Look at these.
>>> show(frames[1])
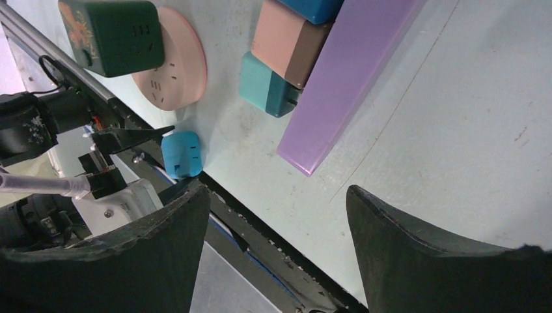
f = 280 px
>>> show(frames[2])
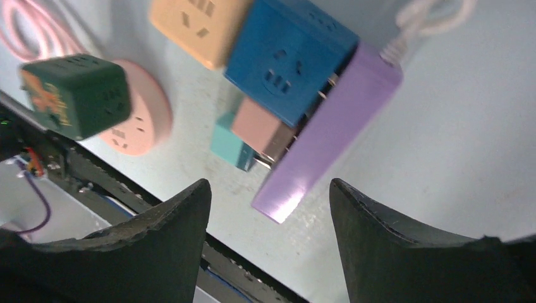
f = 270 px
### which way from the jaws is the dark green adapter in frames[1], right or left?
Left.

